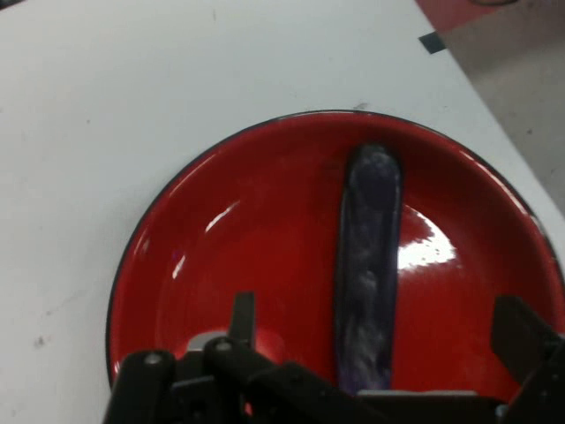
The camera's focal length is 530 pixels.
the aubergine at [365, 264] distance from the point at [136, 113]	22.6 cm
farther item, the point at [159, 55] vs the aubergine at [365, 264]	The point at [159, 55]
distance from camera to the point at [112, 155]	40.4 cm
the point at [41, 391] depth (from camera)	33.5 cm
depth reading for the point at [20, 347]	35.0 cm
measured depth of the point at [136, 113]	41.7 cm
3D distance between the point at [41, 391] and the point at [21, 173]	16.8 cm
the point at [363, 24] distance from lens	41.9 cm
